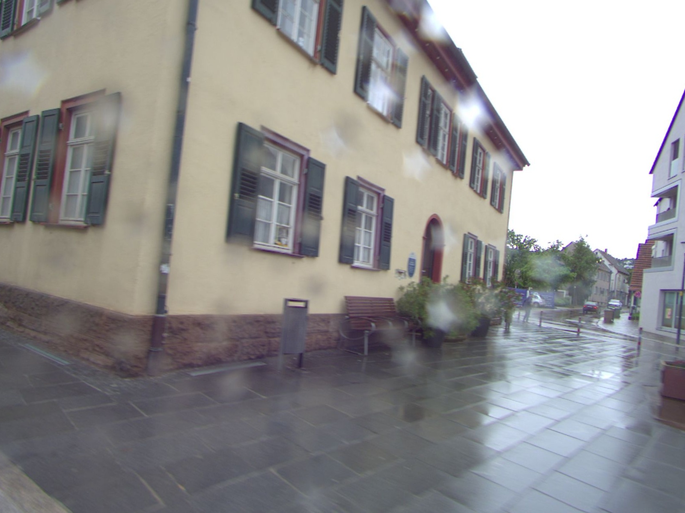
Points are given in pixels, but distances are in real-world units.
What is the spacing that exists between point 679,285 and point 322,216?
27.3 m

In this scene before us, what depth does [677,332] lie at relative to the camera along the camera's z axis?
979 inches

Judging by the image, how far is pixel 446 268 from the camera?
12.6 m

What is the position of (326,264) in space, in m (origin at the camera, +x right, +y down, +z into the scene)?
(-0.27, 0.15, 7.41)

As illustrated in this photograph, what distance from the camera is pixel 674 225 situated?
26.6 meters

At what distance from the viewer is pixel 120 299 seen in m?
4.58

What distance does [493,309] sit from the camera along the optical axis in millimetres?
12510

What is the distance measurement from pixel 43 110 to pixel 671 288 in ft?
105

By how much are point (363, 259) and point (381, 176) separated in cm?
176

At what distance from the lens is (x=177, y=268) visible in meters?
4.89

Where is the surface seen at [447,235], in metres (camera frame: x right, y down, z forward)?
(3.08, -0.58, 12.47)

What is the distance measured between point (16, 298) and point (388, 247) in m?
6.57

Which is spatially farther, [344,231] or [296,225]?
[344,231]

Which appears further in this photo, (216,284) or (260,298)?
(260,298)

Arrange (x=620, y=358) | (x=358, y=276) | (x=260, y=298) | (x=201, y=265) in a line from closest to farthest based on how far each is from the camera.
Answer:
(x=201, y=265) < (x=260, y=298) < (x=358, y=276) < (x=620, y=358)

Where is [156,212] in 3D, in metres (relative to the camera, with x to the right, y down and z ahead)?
(-2.06, -0.47, 4.65)

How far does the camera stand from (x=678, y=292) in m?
25.8

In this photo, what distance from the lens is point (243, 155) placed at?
557 centimetres

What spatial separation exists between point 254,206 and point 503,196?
1417 cm

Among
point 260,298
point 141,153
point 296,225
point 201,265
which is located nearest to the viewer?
point 141,153

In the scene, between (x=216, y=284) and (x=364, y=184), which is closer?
(x=216, y=284)

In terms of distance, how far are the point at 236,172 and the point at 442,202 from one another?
7860mm

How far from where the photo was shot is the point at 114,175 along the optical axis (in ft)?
16.2
